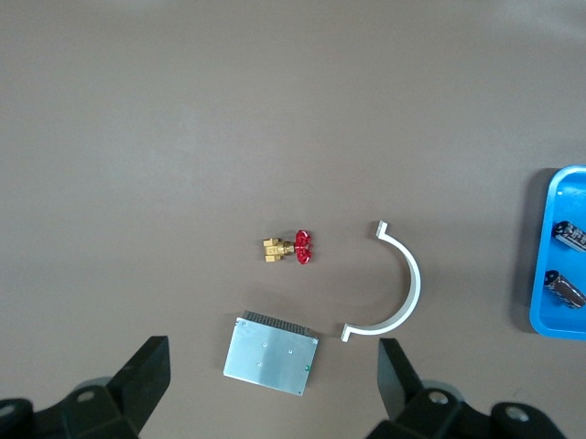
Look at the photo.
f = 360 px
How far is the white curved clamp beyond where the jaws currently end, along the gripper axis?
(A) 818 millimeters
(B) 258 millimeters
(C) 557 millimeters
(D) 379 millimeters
D
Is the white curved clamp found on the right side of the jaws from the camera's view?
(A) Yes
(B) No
A
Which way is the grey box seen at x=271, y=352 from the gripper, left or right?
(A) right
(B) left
B
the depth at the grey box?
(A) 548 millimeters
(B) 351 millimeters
A
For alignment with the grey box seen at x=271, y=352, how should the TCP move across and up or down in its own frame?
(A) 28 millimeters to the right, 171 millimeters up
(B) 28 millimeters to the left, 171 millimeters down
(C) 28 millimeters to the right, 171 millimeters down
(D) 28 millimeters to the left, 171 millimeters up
B
